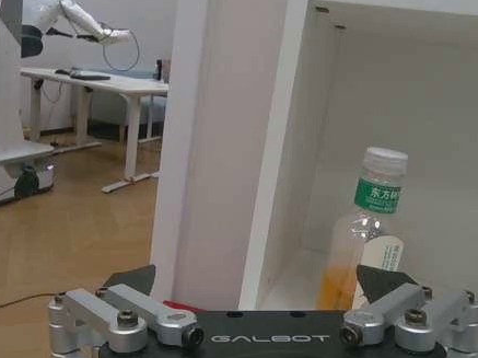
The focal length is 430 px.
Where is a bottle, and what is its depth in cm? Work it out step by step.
Pixel: (365, 239)
Edges: (335, 224), (399, 239)
Span in the image = sqrt((399 - 335)^2 + (239 - 224)^2) = 66 px
Physical span: about 6.1 cm
Distance = focal length * physical span / span in the image = 430 * 6.1 / 66 = 39.7 cm
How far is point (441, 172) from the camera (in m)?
0.590
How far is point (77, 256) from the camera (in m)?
2.089
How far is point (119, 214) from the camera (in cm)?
267.0
